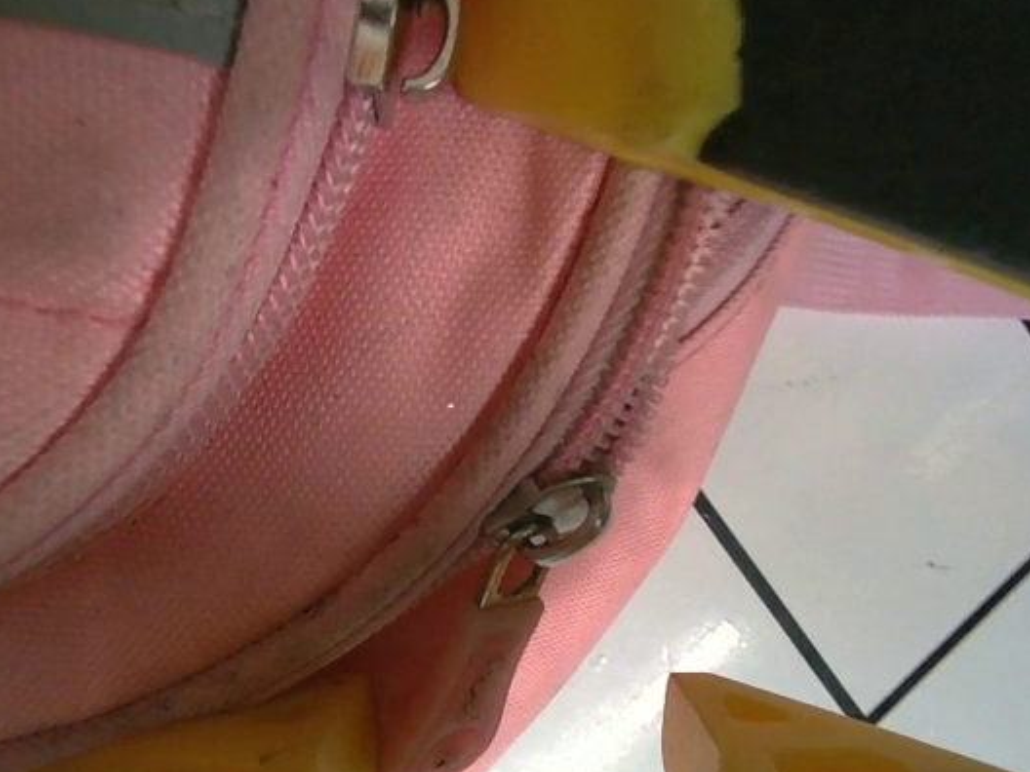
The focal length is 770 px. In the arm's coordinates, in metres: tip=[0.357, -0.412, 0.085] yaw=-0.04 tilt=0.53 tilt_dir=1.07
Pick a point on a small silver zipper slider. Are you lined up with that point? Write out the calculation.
Small silver zipper slider: at (547, 523)
Going straight down, the gripper lands at: (517, 708)
Offset right in the picture ≈ -0.001 m
Offset up in the picture ≈ 0.024 m
Picture right, in the arm's axes = (cos(yaw), sin(yaw)) = (cos(-0.04), sin(-0.04)) = (0.999, -0.040)
Picture up, in the arm's axes = (-sin(yaw), cos(yaw)) = (0.040, 0.999)
Move = offset right × picture right + offset up × picture up = -0.001 × (0.999, -0.040) + 0.024 × (0.040, 0.999) = (0.000, 0.024) m
New position = tip + move = (0.357, -0.412) + (0.000, 0.024) = (0.357, -0.388) m
Distance to move = √(0.000² + 0.024²) = 0.024 m
Lined up (within 0.02 m)? 0.024 ≥ 0.02, so no
